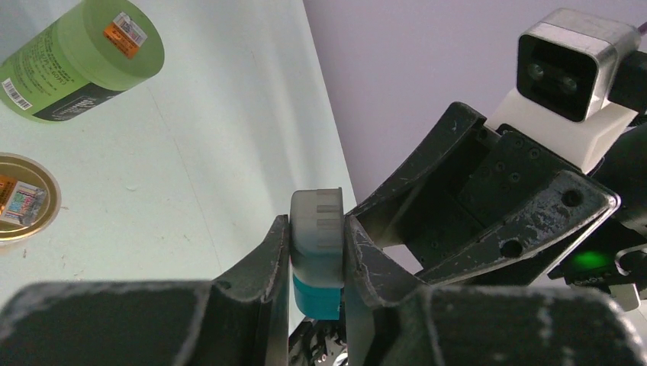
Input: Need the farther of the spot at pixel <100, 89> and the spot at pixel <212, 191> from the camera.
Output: spot at pixel <212, 191>
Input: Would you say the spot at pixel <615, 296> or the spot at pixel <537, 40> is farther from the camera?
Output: spot at pixel <615, 296>
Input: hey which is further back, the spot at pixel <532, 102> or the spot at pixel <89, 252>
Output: spot at pixel <89, 252>
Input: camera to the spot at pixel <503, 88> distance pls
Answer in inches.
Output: 25.2
